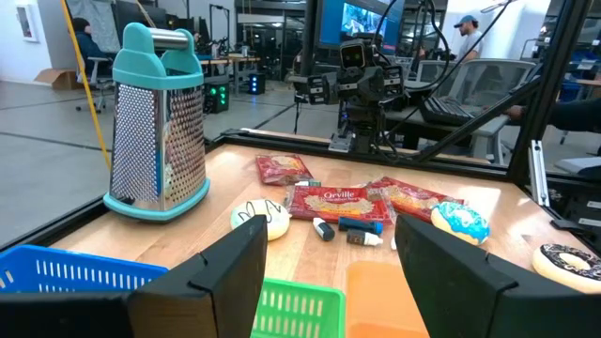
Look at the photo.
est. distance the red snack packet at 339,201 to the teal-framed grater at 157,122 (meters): 0.301
